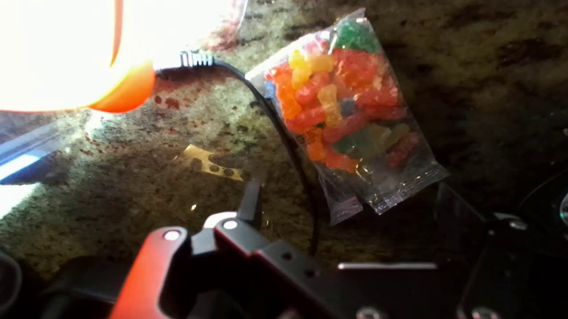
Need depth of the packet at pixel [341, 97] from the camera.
21.4 centimetres.
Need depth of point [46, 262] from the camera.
33.4 centimetres.
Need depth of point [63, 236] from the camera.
31.6 centimetres.
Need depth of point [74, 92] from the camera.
15.1 centimetres.
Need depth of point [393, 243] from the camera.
28.7 centimetres.
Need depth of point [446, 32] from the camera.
21.3 centimetres.
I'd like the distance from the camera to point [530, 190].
25.6 centimetres.
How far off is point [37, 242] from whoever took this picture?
32.3 centimetres.
